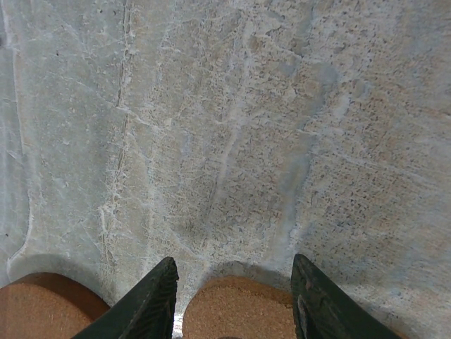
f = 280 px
Operator: how far to the wooden coaster @ (44, 305) from the fingertips
[millimetres]
Robot: 101
